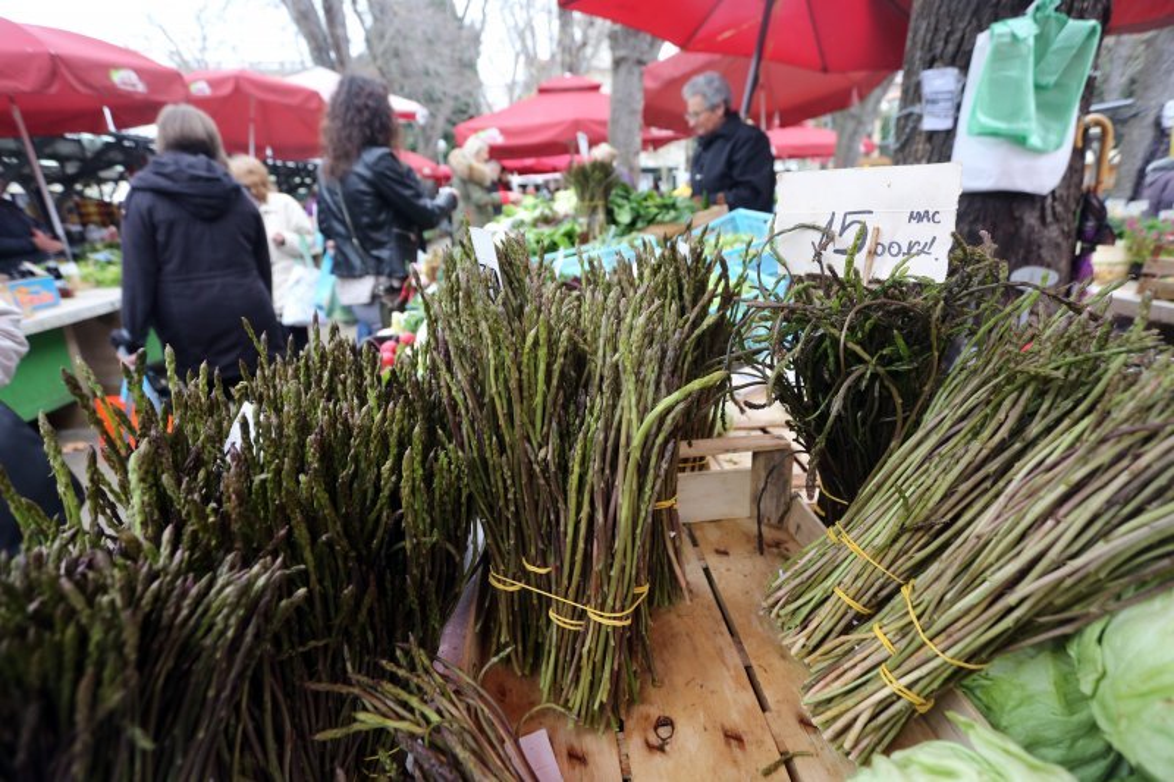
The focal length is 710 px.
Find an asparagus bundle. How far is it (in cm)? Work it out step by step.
Pixel: (577, 449)
Opposite edges: (573, 709), (590, 264)
Span in pixels = √((590 − 573)² + (709 − 264)²) = 445 px
Actual span ≈ 37.4 cm
Distance = focal length × actual span ÷ span in pixels = 710 × 37.4 ÷ 445 = 59.7 cm
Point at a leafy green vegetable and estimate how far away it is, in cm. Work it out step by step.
Pixel: (963, 760)
Opposite edges: (851, 778), (1072, 775)
Span in pixels = √((1072 − 851)² + (778 − 775)²) = 221 px
Actual span ≈ 13.7 cm
Distance = focal length × actual span ÷ span in pixels = 710 × 13.7 ÷ 221 = 44.0 cm
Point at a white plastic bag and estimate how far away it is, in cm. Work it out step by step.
Pixel: (1001, 153)
Opposite edges: (966, 77), (1033, 194)
Span in pixels = √((1033 − 966)² + (194 − 77)²) = 135 px
Actual span ≈ 22.2 cm
Distance = focal length × actual span ÷ span in pixels = 710 × 22.2 ÷ 135 = 116.8 cm
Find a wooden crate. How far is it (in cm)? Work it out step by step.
Pixel: (706, 663)
Opposite edges: (521, 729), (821, 531)
Span in pixels = √((821 − 521)² + (729 − 531)²) = 359 px
Actual span ≈ 32.3 cm
Distance = focal length × actual span ÷ span in pixels = 710 × 32.3 ÷ 359 = 63.9 cm
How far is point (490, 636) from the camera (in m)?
0.670
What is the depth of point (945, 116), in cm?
121.1
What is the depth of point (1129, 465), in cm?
47.5
